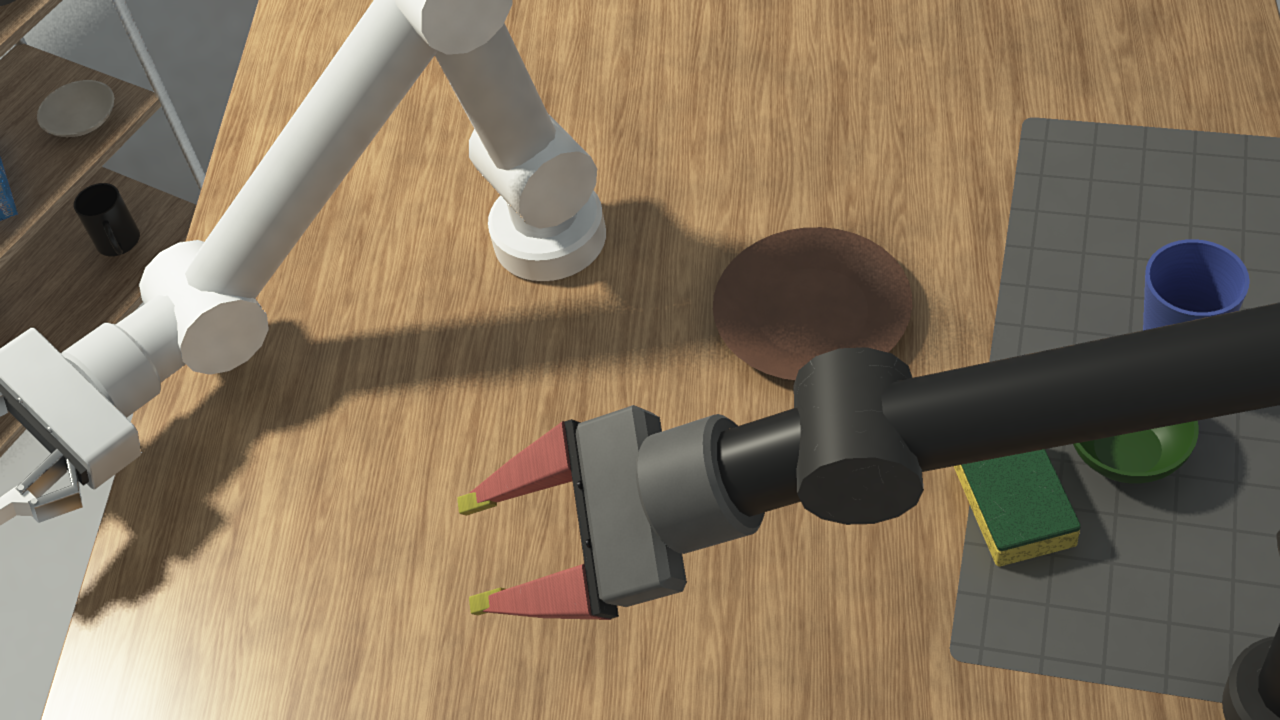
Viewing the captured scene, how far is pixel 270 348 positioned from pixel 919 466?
28.49 inches

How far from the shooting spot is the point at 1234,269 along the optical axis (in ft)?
3.97

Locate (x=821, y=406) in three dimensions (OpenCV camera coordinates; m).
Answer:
(0.092, 0.024, 0.848)

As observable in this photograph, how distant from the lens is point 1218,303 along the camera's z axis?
48.95 inches

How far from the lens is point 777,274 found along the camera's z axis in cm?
138.3

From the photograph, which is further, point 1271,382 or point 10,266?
point 10,266

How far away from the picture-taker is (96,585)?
1.28 m

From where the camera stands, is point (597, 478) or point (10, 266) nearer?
point (597, 478)

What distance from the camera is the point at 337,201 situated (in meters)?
1.50

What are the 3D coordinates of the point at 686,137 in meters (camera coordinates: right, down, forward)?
(0.042, -0.200, 1.499)

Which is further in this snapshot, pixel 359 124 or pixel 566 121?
pixel 566 121

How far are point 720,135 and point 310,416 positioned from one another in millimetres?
444

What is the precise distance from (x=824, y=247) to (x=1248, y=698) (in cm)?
50.0

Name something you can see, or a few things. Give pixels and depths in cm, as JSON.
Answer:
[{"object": "plate", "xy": [810, 299], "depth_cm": 136.5}]

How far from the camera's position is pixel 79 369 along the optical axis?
1265mm

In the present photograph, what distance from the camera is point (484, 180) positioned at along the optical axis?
1495 mm

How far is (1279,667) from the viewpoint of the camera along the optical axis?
1038 mm

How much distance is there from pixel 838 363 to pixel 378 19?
49.9 cm
